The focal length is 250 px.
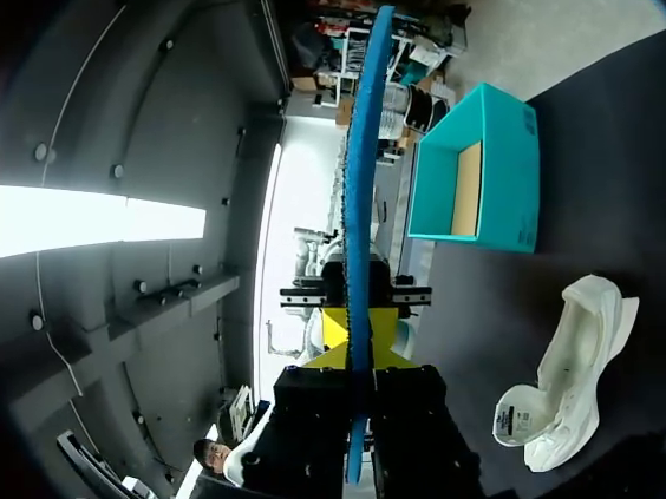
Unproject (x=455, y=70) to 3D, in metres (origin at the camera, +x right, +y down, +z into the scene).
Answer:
(1.420, -2.234, 2.182)

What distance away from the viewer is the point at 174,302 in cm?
270.1

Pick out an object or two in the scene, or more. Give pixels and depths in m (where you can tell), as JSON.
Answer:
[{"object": "sneaker", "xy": [569, 374]}, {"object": "insole", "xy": [363, 138], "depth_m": 0.071}]

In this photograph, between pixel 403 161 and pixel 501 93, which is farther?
pixel 403 161

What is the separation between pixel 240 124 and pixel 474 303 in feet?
17.07

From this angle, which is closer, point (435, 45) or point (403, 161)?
point (403, 161)

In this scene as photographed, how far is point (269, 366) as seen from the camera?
16.427 ft

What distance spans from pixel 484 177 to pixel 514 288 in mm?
228

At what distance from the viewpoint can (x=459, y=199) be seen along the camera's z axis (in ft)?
2.11

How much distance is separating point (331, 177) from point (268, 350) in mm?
3527

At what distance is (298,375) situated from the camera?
7.9cm

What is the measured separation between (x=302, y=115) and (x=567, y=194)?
17.014 feet

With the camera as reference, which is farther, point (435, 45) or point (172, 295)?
point (172, 295)

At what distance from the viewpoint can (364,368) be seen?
0.282 feet

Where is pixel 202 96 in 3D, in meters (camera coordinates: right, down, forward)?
(-2.016, -2.253, 2.806)

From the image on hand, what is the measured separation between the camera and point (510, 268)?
39.9cm

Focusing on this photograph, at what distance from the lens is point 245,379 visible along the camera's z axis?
5.09m

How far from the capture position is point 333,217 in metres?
4.12
